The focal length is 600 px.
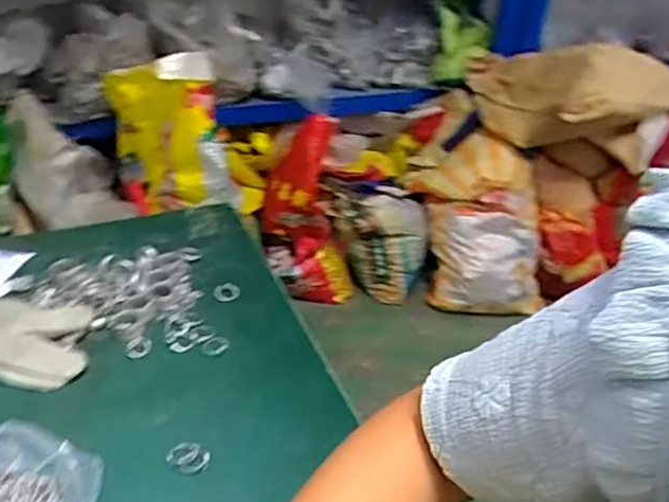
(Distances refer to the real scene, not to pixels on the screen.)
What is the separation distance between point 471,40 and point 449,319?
2.999 feet

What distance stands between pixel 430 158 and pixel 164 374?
1.62m

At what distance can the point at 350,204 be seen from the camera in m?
1.88

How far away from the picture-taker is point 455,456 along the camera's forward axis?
327 millimetres

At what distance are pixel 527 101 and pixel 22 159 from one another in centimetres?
134.6

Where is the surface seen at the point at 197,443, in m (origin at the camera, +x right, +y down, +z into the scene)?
(-0.106, 0.148, 0.451)

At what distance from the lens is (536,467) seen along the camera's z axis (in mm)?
289

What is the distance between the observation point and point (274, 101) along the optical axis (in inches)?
73.90

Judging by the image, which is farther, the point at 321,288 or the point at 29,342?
the point at 321,288

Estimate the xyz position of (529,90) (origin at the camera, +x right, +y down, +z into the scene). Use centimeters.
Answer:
(54.0, -44.5, 171.9)

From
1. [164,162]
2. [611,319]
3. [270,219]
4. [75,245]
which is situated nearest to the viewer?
[611,319]

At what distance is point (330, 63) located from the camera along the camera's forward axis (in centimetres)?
196.7

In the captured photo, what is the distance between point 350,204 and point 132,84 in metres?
0.76

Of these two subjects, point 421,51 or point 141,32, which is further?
point 421,51

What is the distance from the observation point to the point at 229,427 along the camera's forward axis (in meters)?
0.47

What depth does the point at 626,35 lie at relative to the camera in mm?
2158

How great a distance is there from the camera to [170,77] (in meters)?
1.45

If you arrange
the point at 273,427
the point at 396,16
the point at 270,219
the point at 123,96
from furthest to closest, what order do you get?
the point at 396,16 → the point at 270,219 → the point at 123,96 → the point at 273,427

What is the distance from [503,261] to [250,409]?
1473mm

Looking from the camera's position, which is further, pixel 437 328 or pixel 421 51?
pixel 421 51

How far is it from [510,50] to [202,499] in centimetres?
214.2

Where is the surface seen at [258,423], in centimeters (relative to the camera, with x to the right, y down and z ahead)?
(-6.2, 14.0, 47.9)

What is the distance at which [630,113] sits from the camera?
1653 millimetres
